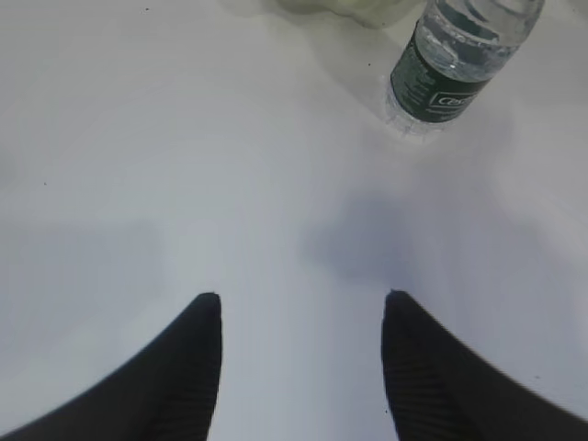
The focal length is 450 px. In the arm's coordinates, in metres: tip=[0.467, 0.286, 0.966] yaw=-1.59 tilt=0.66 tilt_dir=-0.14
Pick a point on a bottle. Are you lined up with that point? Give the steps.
Bottle: pixel (464, 40)
Spot straight below the gripper: (272, 333)
Offset right in the image ≈ 0.099 m
Offset up in the image ≈ 0.158 m
Image right, in the arm's axes = (cos(yaw), sin(yaw)) = (cos(-1.59), sin(-1.59)) = (-0.019, -1.000)
Image up, in the arm's axes = (-sin(yaw), cos(yaw)) = (1.000, -0.019)
Move = offset right · image right + offset up · image up = 0.099 · (-0.019, -1.000) + 0.158 · (1.000, -0.019) = (0.156, -0.102) m
Target = tip + move = (0.467, 0.286) + (0.156, -0.102) = (0.623, 0.184) m
Length of the move = √(0.156² + (-0.102)²) = 0.186 m
Lined up (within 0.02 m)? 0.186 ≥ 0.02, so no
